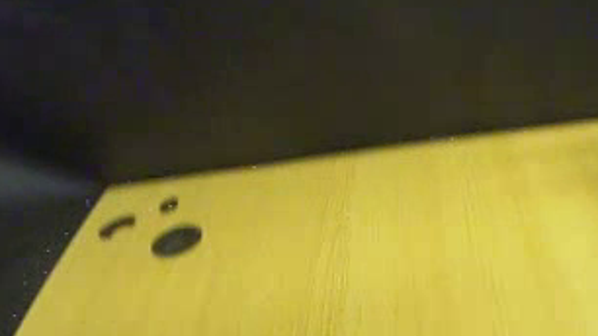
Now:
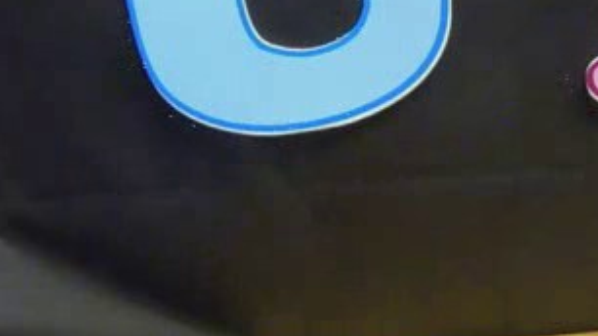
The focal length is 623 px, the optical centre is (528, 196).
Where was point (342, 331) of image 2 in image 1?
[192, 157]
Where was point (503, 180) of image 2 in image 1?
out of view
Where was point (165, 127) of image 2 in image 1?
out of view
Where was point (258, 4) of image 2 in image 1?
out of view
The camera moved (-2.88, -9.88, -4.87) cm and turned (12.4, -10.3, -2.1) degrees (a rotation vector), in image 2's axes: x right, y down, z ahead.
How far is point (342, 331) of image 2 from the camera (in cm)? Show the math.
In image 1: (192, 157)
Lens distortion: too large to triangulate
Estimated depth ≈ 65.1 cm
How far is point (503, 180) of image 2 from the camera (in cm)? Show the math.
In image 1: out of view, so can't triangulate
Estimated depth ≈ 57.0 cm
